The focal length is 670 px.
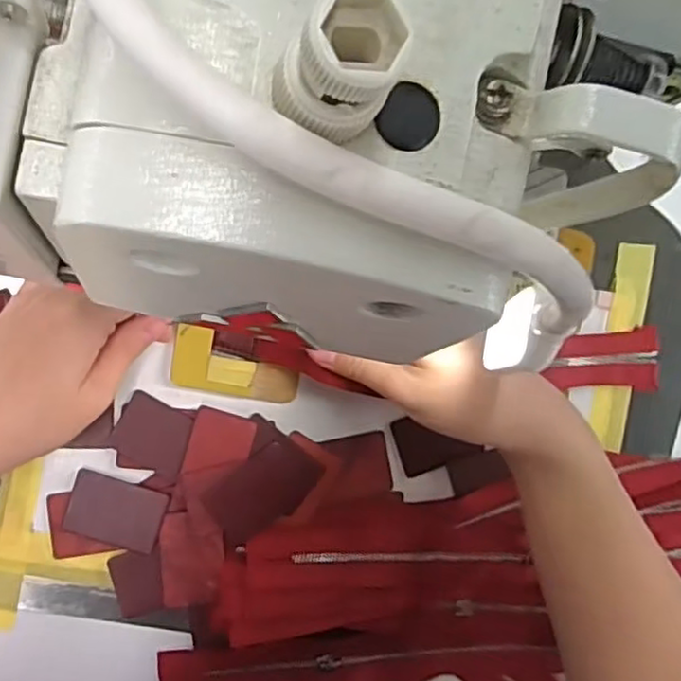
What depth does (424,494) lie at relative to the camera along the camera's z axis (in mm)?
402

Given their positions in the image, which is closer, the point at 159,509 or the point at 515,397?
the point at 515,397

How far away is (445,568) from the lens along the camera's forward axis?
0.39m

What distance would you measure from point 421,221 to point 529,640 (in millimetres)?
370

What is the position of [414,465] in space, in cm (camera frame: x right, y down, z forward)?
(4.1, 7.4, 40.4)

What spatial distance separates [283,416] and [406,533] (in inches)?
3.85

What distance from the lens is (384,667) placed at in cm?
38.7

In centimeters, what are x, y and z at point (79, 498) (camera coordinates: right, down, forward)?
(-14.2, 8.7, 34.7)

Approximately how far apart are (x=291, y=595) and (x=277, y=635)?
22 millimetres

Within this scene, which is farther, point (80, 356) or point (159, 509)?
point (159, 509)

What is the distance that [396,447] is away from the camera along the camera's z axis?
1.321 ft

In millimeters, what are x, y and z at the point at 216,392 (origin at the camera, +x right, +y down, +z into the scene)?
(-71, 30, 373)

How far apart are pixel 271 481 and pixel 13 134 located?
10.85 inches

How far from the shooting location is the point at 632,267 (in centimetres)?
44.9

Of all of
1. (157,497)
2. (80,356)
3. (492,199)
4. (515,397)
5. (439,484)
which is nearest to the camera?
(492,199)

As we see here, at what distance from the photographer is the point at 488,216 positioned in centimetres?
12.6

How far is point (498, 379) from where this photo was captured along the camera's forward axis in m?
0.32

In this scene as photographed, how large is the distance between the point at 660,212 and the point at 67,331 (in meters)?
0.37

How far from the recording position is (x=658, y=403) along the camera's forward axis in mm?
449

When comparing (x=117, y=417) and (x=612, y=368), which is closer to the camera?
(x=117, y=417)

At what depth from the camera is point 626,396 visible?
44.5 centimetres

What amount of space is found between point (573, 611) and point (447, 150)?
29.6cm

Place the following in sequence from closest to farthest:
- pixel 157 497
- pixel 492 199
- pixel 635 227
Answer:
pixel 492 199 → pixel 157 497 → pixel 635 227
